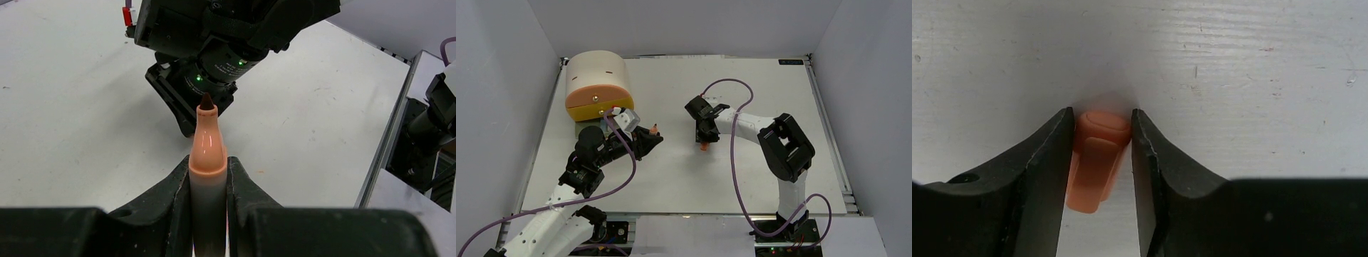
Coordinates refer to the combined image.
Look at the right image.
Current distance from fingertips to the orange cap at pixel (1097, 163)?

1.9 centimeters

